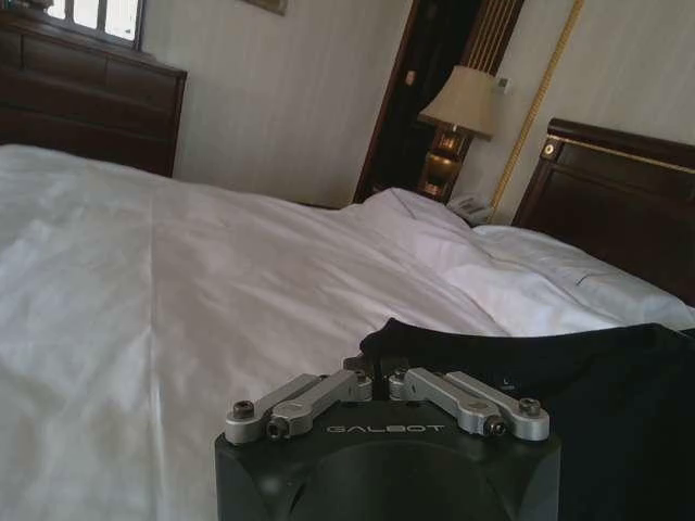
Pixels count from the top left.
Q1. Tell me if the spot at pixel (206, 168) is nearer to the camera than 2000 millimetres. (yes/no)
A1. no

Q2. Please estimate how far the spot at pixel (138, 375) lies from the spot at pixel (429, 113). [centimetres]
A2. Around 217.6 centimetres, point to point.

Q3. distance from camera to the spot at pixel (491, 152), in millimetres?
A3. Close to 2423 millimetres.

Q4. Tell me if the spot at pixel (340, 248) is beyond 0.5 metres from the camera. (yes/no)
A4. yes

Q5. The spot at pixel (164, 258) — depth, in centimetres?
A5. 77.1 centimetres.

